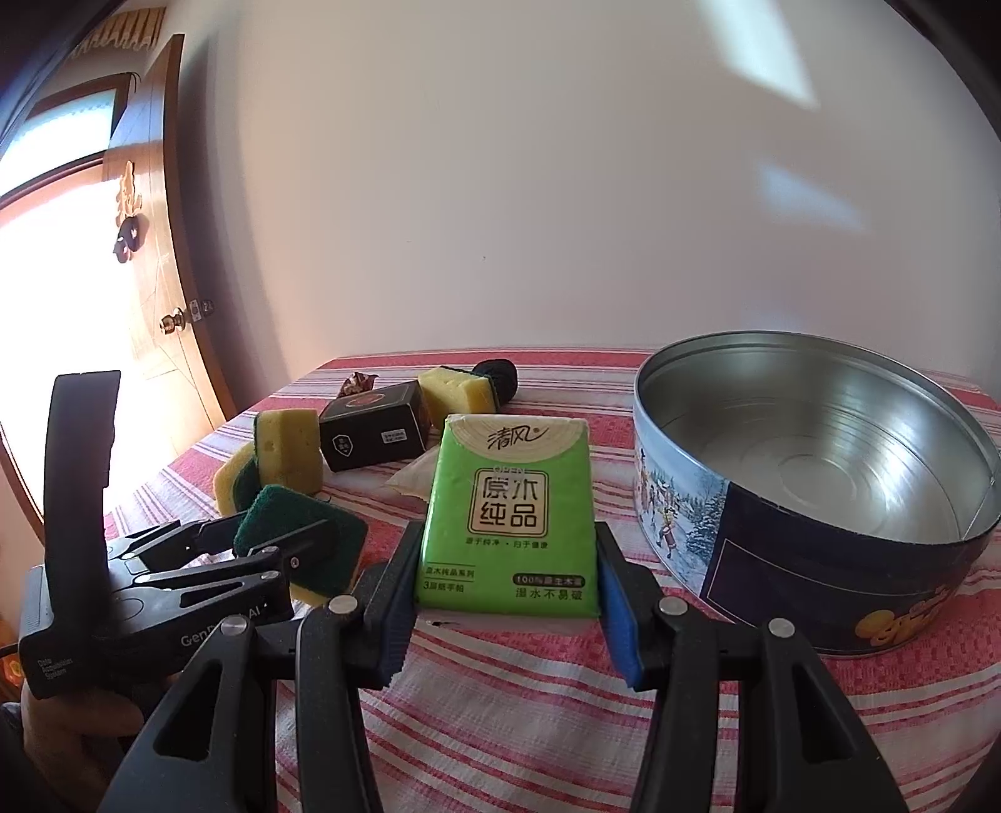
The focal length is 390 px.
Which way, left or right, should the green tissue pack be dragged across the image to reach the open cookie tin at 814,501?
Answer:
Right
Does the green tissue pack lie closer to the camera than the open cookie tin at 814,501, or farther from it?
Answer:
Closer
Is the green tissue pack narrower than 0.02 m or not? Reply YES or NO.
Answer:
NO
